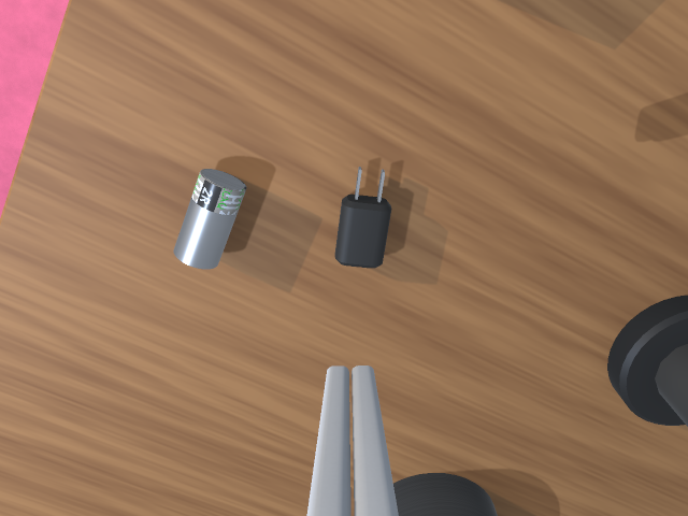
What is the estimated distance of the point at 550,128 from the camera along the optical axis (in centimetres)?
30.7

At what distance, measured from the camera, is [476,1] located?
0.28 m

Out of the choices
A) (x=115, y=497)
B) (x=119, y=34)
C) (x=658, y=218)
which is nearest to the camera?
(x=119, y=34)

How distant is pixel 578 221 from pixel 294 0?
20.3 cm

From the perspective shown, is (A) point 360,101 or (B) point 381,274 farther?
(B) point 381,274

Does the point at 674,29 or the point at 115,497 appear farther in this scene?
the point at 115,497

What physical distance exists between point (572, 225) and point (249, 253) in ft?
0.63

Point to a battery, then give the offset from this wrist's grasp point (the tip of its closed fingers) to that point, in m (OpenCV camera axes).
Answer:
(209, 218), offset (-0.074, -0.060, 0.123)

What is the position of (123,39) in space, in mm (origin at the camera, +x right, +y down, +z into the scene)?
(-112, -111, 284)

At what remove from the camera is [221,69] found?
0.29 metres

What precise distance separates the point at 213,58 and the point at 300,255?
0.390ft

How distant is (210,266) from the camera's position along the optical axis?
1.024 feet

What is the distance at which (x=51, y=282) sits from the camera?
33.8cm

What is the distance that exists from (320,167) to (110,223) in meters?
0.13

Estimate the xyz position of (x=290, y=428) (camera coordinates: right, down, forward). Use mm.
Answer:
(-37, 118, 388)

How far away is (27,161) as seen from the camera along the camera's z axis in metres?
0.31

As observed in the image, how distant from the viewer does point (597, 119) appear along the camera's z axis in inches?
12.05

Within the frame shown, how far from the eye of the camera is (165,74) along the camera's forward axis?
29.1cm

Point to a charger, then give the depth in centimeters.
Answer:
(362, 228), 30.8 centimeters
